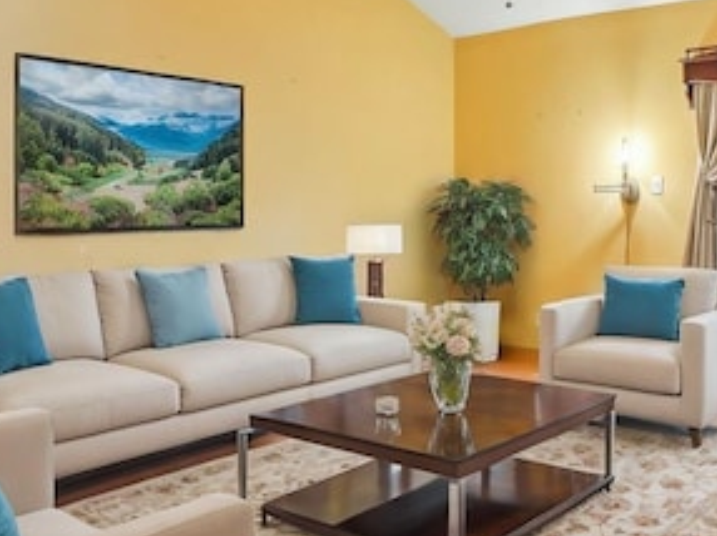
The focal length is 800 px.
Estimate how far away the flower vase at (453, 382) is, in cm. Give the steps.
Endpoints: (450, 359), (450, 415)
Actual span ~ 22.2 cm
Span in the image = 415 - 359 = 56 px
Depth = focal length * actual span / span in the image = 800 * 22.2 / 56 = 317.1 cm
